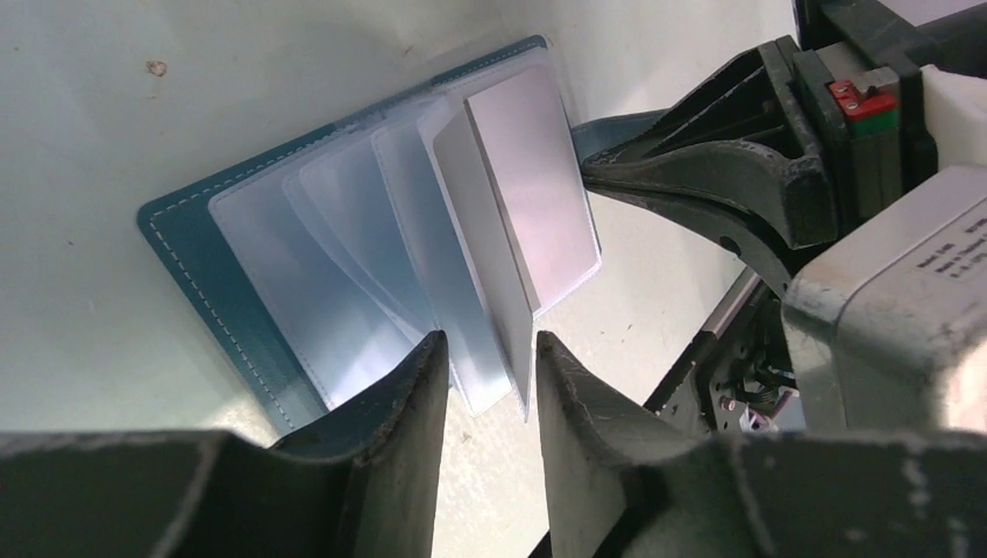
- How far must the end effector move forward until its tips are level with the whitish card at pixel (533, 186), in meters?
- 0.066 m
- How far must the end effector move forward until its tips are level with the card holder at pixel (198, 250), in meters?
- 0.010 m
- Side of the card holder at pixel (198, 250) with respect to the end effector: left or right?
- left
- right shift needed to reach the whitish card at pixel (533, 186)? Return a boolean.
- true
